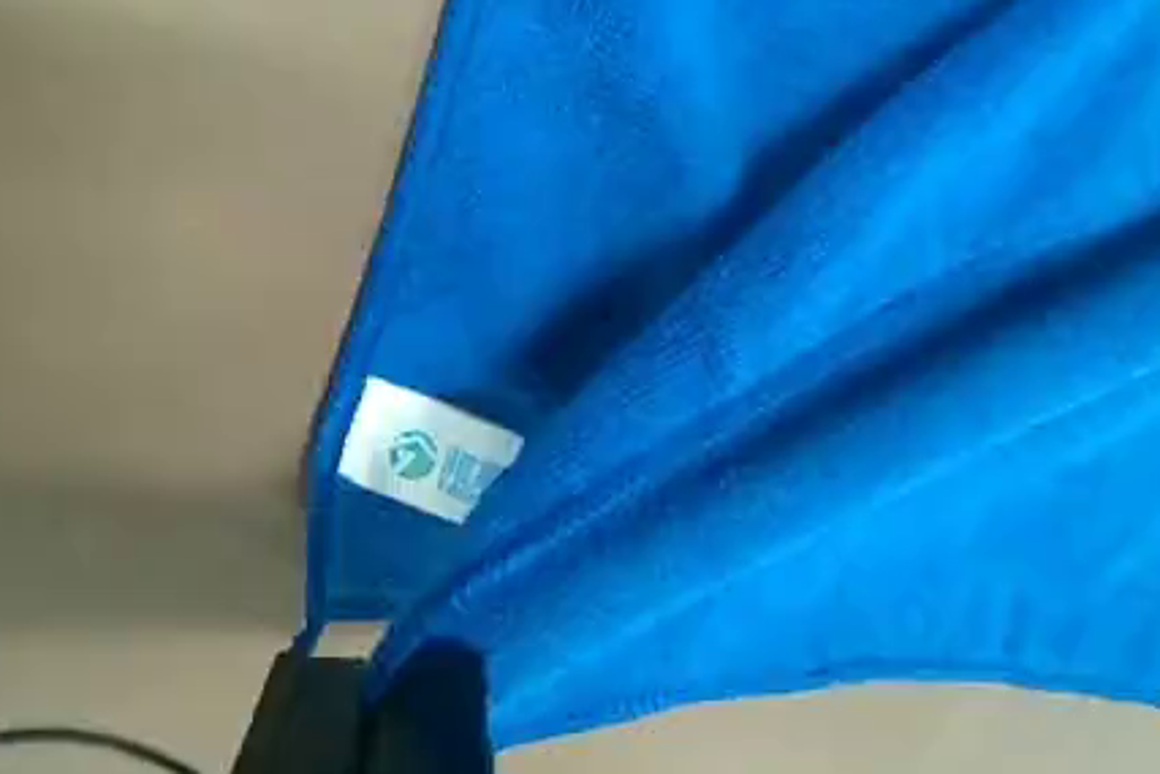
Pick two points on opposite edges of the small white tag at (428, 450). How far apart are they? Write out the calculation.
Real size ≈ 2.2 cm
Endpoints: (407, 503), (447, 405)
Size in pixels = sqrt((447 - 407)^2 + (503 - 405)^2) = 106 px
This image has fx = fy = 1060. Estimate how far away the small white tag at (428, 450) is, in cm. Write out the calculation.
Depth = focal length * real size / size in pixels = 1060 * 2.2 / 106 = 22.0 cm
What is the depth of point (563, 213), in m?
0.201
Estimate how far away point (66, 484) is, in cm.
19.6
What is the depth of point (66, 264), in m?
0.178
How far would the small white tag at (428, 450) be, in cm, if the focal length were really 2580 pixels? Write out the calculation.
Depth = focal length * real size / size in pixels = 2580 * 2.2 / 106 = 53.5 cm
